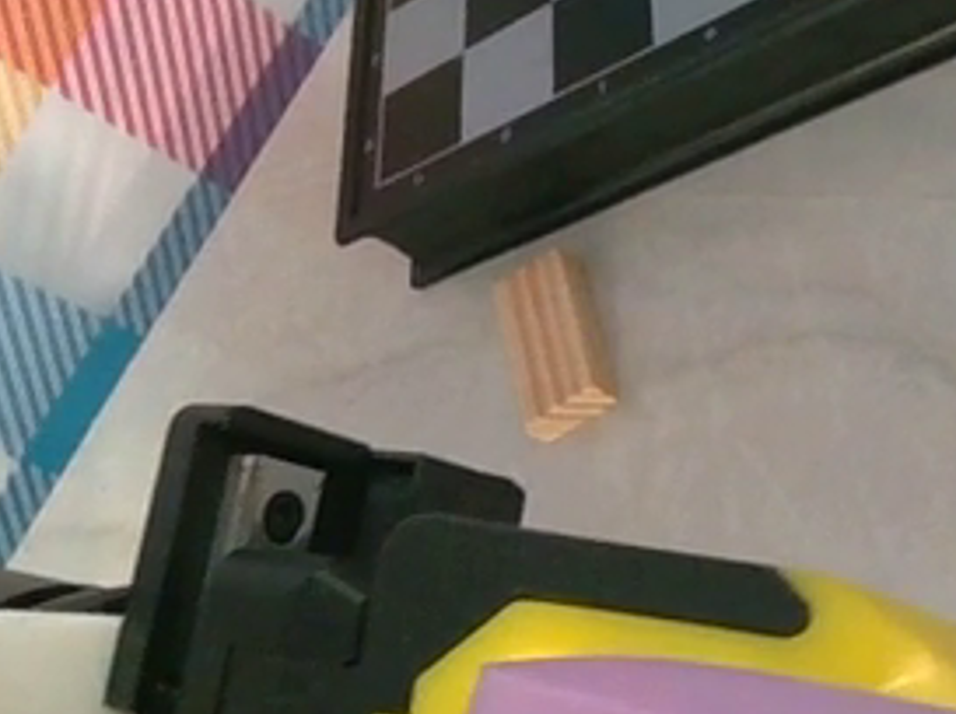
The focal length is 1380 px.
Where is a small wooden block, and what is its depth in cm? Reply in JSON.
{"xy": [548, 313], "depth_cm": 45.2}
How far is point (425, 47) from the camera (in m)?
0.503
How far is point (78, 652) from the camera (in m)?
0.143
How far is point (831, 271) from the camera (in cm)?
40.1
